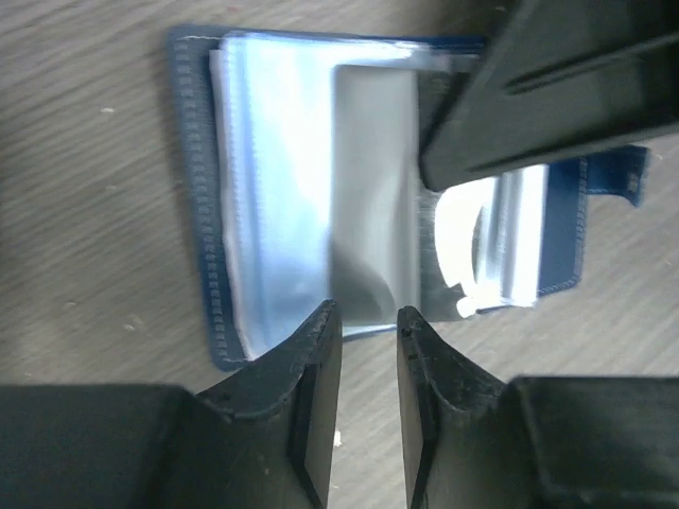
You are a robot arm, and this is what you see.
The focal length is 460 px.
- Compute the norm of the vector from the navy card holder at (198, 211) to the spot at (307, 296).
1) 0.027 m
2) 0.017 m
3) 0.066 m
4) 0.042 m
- 4)
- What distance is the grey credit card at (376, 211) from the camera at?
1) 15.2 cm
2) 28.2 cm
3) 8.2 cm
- 1)
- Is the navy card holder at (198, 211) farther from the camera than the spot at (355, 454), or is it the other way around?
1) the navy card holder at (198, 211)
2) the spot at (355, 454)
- 2)
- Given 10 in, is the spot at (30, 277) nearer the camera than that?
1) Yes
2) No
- 1)
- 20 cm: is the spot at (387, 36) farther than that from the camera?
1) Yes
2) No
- 2)
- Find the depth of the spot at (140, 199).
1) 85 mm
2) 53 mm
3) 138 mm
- 3)
